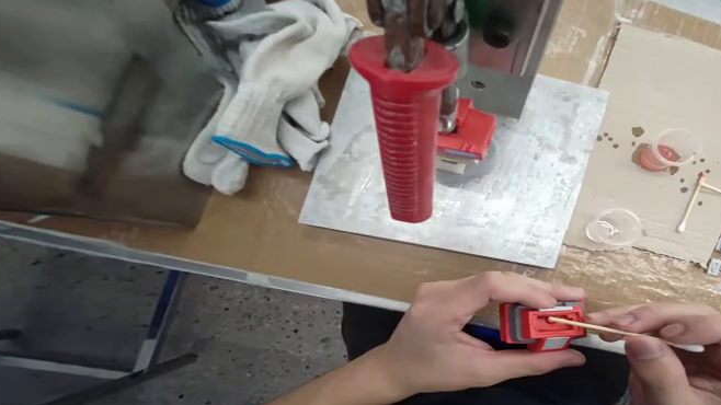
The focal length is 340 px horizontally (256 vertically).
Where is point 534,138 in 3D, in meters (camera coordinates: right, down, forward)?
(0.130, -0.071, 0.261)

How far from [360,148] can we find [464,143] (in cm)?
12.0

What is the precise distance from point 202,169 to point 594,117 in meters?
0.289

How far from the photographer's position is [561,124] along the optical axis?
0.845ft

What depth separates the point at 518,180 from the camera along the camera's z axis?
0.840 feet

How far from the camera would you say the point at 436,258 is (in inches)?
10.86

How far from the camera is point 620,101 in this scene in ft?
0.850

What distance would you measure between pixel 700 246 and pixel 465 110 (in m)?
0.247

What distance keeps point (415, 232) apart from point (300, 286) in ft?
0.356

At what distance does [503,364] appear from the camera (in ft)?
0.500

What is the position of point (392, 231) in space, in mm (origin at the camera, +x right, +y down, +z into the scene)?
(22, 28, 275)

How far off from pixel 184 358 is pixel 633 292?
1.250 meters

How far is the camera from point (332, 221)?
0.290 metres

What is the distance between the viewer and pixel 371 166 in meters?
0.290

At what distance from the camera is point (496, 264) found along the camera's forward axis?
25.9 centimetres

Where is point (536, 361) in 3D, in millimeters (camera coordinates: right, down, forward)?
(82, 108, 147)

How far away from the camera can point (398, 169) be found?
4.88 inches
